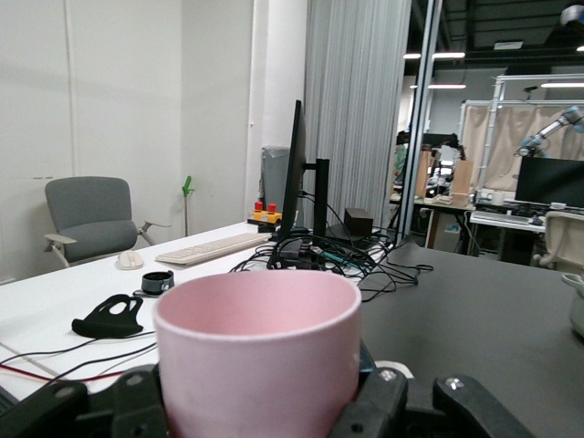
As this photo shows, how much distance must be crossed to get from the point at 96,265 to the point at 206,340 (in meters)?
1.040

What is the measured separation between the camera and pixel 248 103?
2.334 m

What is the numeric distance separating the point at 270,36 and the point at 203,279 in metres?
2.421

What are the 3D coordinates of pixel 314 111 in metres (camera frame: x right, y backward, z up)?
(0.148, -2.699, 0.848)

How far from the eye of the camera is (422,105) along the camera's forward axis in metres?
1.318

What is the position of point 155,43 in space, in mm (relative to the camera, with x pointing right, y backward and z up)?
(-924, -2326, 1190)

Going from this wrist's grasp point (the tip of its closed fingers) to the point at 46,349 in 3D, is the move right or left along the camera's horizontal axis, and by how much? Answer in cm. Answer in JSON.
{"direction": "left", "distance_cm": 40.8}

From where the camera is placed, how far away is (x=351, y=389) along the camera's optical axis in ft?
0.372

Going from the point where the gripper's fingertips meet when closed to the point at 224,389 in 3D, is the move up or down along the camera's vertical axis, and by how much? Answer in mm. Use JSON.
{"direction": "up", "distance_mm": 19}

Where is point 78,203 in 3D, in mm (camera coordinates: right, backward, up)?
(-1128, -1833, 103)

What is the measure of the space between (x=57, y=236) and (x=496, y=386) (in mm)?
1797

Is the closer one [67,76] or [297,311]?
[297,311]

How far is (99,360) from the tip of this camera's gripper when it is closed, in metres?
0.530

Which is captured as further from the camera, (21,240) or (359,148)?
(359,148)

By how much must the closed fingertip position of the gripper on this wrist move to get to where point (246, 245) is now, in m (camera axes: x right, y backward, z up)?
(-0.162, -1.104, -0.021)

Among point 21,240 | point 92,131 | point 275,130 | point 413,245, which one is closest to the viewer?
point 413,245

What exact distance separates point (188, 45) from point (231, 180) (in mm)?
1012

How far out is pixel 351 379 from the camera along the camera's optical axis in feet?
0.372

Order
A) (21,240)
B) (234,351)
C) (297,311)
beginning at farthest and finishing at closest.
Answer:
(21,240)
(297,311)
(234,351)

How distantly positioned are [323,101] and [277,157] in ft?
1.914

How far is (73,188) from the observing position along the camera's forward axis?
181.6 cm

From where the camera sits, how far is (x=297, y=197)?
3.123 ft

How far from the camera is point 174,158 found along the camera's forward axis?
2.619 m

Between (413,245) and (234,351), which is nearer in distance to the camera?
(234,351)

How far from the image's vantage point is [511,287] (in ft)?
3.362

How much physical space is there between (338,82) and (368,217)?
1.606m

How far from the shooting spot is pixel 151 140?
240.9 centimetres
